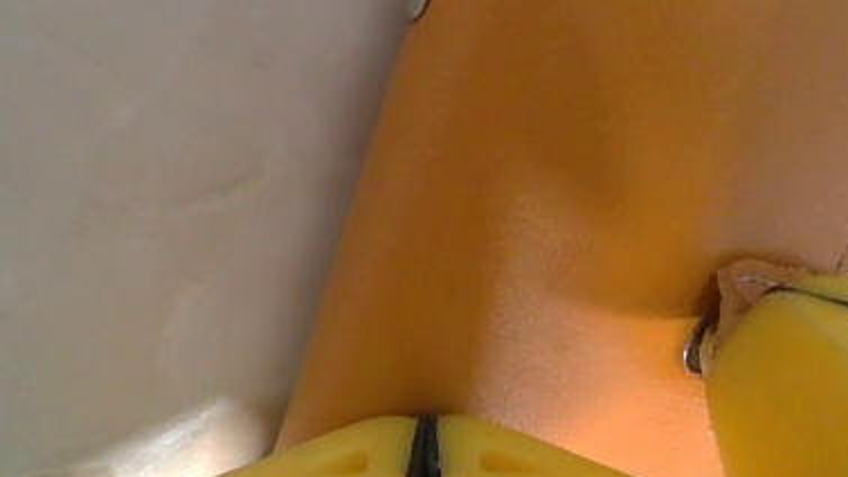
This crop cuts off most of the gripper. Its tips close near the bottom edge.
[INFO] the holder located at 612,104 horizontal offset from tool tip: right 2 centimetres
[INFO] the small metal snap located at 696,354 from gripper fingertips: 3 centimetres
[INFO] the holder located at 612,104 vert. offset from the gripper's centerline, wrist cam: up 4 centimetres
